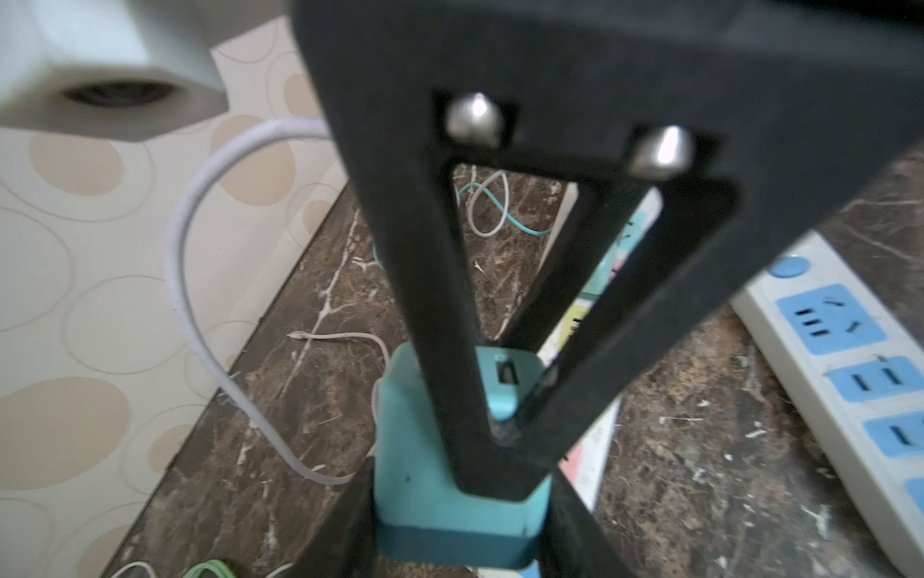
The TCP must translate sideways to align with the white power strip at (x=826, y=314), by 21.0 cm right.
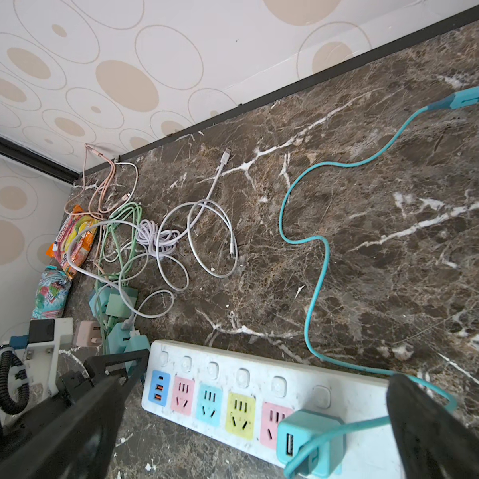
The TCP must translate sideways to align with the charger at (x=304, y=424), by 3.7 cm right.
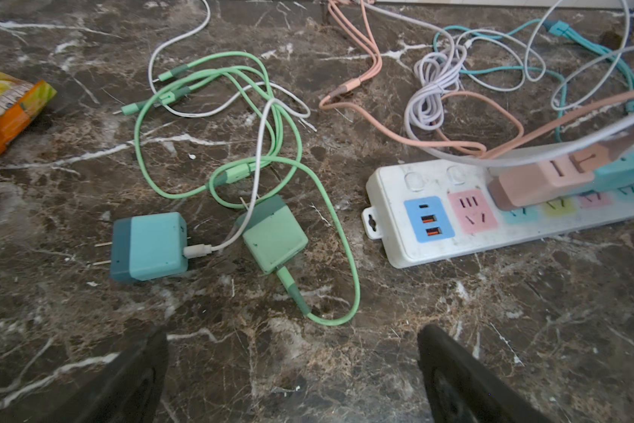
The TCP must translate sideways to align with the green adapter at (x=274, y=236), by 1.2 cm left.
